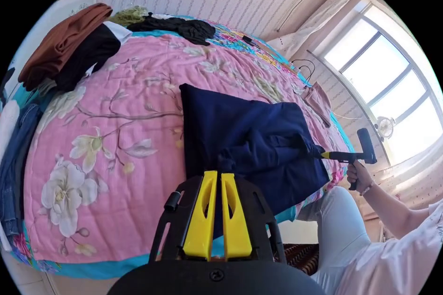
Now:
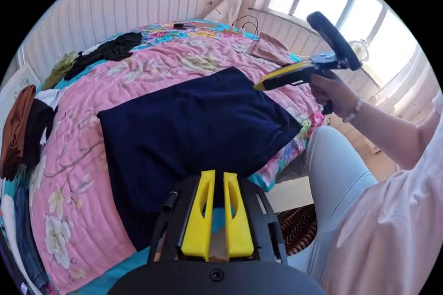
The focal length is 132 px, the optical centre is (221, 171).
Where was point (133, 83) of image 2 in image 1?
[212, 75]
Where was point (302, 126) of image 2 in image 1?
[329, 180]
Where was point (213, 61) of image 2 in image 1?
[278, 93]
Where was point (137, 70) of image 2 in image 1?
[214, 64]
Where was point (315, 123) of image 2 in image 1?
[335, 181]
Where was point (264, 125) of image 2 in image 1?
[309, 169]
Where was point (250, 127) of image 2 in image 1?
[302, 168]
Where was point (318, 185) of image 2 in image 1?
[328, 230]
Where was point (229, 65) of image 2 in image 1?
[289, 103]
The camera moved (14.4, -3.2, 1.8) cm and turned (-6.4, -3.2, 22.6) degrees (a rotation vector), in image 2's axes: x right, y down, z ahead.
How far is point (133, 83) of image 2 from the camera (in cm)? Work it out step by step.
Same point in image 1: (212, 75)
Lens distortion: too large to triangulate
Depth by eye ≈ 30.5 cm
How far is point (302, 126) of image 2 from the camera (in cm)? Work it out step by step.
Same point in image 1: (329, 180)
Lens distortion: too large to triangulate
Depth by eye ≈ 32.3 cm
